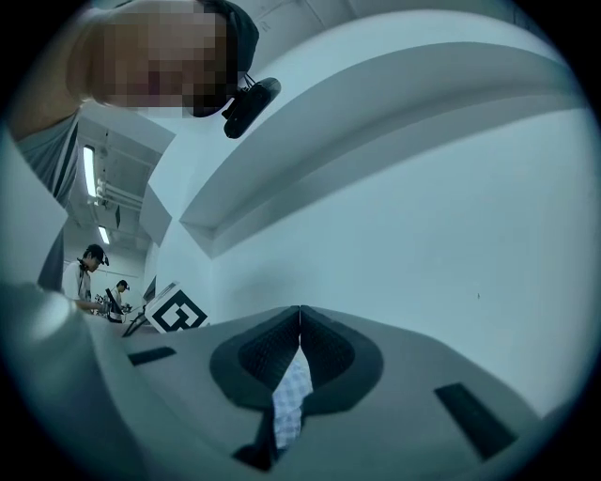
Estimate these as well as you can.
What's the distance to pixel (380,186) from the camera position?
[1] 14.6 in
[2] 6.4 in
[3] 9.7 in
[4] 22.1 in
[3] 9.7 in
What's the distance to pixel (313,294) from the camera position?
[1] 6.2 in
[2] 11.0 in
[2] 11.0 in
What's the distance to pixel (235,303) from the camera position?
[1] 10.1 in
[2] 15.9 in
[2] 15.9 in
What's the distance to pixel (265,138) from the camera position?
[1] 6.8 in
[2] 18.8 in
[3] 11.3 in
[3] 11.3 in
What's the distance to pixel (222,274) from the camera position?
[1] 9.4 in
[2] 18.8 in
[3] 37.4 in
[2] 18.8 in
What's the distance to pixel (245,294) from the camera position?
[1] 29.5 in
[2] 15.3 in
[2] 15.3 in
